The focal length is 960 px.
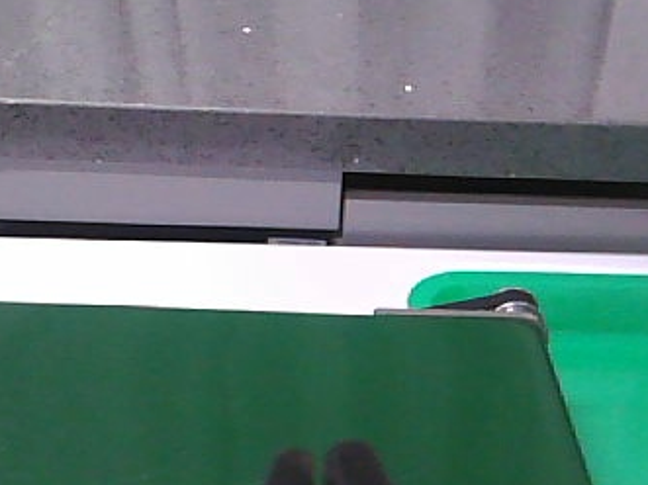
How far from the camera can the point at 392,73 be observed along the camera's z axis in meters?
0.662

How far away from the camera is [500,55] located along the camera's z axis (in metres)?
0.701

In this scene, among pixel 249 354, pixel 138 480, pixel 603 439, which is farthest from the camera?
pixel 603 439

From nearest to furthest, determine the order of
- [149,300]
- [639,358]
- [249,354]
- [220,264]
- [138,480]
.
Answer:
[138,480], [249,354], [639,358], [149,300], [220,264]

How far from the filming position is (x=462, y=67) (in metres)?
0.676

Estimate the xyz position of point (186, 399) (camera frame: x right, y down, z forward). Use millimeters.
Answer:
(-55, 63, 385)

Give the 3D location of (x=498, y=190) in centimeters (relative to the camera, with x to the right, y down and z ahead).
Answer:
(11.5, -3.4, 63.7)

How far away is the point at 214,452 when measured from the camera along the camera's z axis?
0.360m

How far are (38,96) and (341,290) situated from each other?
0.221 meters

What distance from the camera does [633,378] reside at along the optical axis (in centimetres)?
52.2

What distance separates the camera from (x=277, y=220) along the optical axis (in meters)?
0.634

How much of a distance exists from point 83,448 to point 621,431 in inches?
10.61

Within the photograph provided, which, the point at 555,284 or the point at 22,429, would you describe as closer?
the point at 22,429

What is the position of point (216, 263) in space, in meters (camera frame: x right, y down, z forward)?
(-0.069, 0.013, 0.613)

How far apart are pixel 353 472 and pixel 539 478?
266 millimetres

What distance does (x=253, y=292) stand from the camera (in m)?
0.585

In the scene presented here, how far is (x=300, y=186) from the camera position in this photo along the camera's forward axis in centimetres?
62.1

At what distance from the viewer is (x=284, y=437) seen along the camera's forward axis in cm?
36.9

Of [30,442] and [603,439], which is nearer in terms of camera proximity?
[30,442]

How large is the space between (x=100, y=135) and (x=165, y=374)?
9.51 inches

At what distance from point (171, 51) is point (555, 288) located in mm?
316

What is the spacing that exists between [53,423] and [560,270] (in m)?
0.355

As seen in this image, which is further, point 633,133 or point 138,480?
point 633,133
